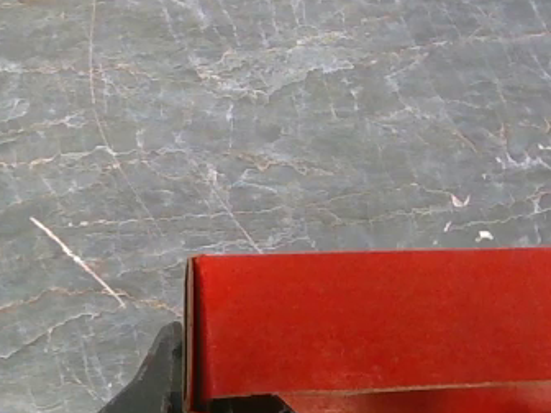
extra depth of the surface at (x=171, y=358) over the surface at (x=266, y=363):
27 millimeters.
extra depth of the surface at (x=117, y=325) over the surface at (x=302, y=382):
227 millimeters.
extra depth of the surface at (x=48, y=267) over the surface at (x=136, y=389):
221 millimeters.
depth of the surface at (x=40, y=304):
316 millimeters.
